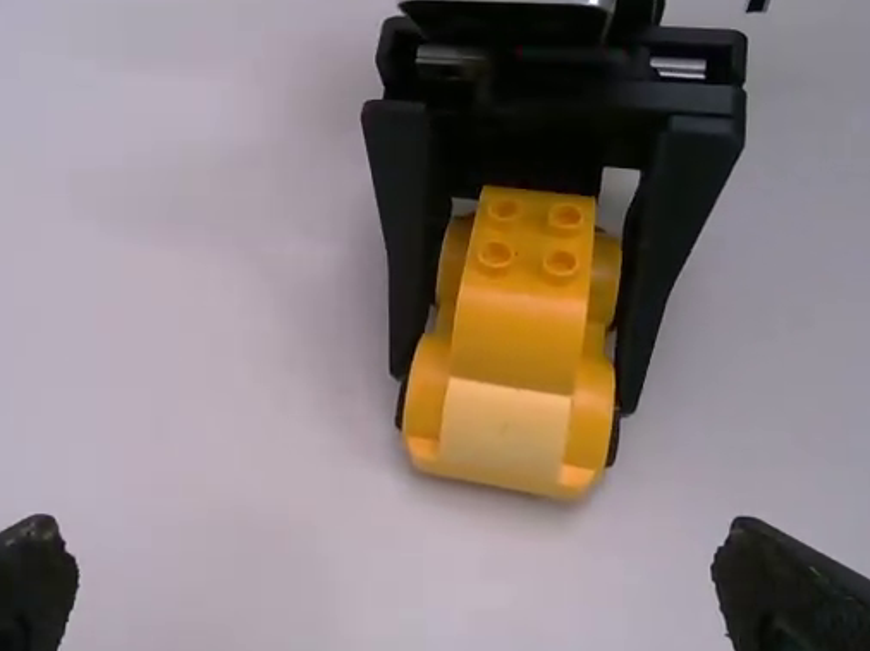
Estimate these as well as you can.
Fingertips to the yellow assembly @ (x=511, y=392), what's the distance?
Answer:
Around 85 millimetres
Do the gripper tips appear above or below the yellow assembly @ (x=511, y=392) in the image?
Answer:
Below
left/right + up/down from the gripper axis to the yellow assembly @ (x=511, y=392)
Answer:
32 millimetres to the right, 22 millimetres down
